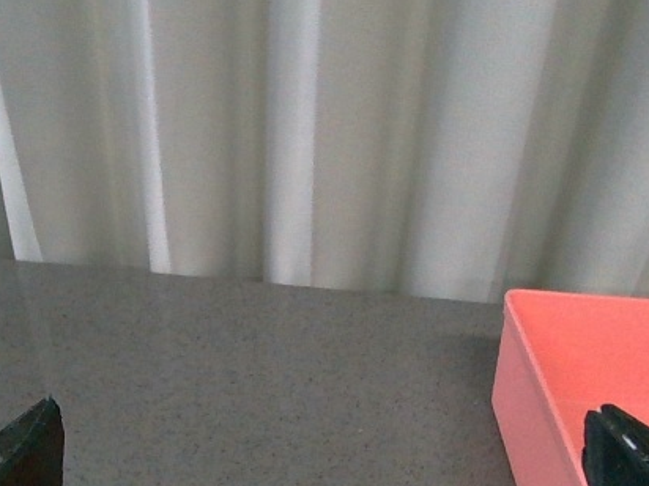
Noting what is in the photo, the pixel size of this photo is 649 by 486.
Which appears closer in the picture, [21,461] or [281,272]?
[21,461]

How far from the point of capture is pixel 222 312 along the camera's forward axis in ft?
2.115

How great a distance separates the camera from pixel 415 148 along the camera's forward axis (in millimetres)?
669

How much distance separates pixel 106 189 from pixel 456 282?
1.344ft

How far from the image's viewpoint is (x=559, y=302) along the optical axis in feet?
1.701

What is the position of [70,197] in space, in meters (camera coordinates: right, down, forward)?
(-0.289, -0.052, 0.692)

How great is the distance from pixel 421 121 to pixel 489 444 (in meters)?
0.323

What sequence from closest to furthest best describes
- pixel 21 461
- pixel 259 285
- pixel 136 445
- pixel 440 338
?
pixel 21 461 → pixel 136 445 → pixel 440 338 → pixel 259 285

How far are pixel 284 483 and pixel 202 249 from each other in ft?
1.090

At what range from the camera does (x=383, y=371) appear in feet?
1.878

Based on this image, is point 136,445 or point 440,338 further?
point 440,338

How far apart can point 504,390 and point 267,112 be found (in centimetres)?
35.6

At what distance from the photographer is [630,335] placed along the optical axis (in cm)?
52.9

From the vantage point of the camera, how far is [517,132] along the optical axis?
0.615 meters

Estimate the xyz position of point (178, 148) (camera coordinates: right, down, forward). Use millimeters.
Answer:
(-150, -97, 640)

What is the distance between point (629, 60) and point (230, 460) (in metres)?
0.503

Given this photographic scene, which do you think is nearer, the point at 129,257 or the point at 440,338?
the point at 440,338

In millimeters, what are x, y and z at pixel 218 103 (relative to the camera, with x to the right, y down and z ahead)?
(-109, -142, 639)

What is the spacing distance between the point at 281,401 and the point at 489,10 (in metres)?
0.385

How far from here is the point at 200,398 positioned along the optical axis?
1.713 feet

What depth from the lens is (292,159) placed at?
639 millimetres

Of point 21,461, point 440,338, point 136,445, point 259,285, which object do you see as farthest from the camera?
point 259,285

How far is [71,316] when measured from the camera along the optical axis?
61.7cm
